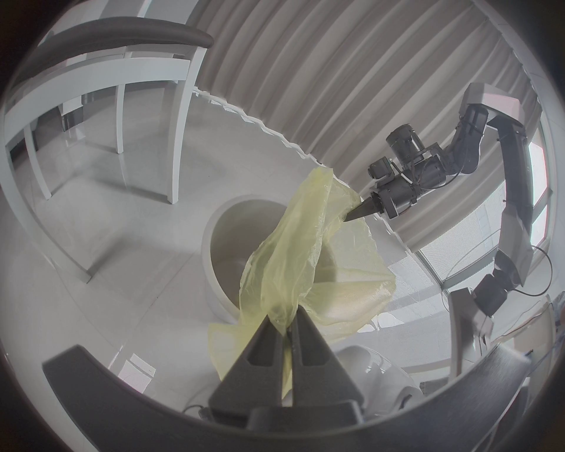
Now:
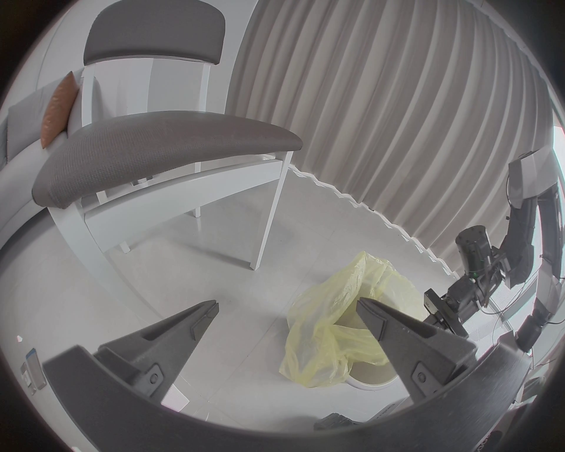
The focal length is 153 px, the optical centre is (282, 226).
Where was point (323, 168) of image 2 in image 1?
[272, 114]
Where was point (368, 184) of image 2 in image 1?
[318, 135]
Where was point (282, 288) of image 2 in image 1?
[202, 224]
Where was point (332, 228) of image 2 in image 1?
[271, 171]
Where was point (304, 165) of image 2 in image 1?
[252, 109]
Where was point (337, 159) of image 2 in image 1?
[289, 107]
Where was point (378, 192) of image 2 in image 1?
[328, 146]
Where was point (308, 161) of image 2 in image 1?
[257, 106]
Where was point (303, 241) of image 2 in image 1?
[235, 179]
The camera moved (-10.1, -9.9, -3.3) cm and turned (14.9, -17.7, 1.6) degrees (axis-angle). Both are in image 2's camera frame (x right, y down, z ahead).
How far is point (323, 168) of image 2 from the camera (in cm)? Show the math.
Same point in image 1: (272, 114)
Lens distortion: too large to triangulate
Estimated depth ≈ 131.6 cm
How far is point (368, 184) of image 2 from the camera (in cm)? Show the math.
Same point in image 1: (318, 135)
Lens distortion: too large to triangulate
Estimated depth ≈ 115.8 cm
